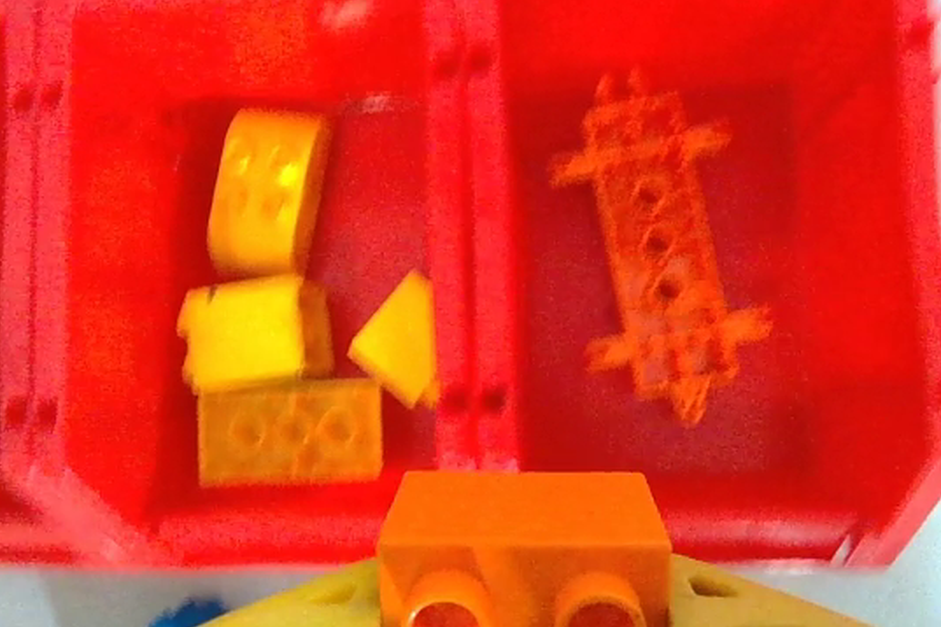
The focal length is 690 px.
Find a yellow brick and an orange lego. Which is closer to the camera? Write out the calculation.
Yellow brick: at (258, 331), depth ≈ 22.6 cm
Orange lego: at (526, 580), depth ≈ 7.0 cm
Comparison: 7.0 < 22.6
Closer: orange lego
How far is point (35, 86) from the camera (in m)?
0.193
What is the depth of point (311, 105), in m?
0.257
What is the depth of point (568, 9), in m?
0.199
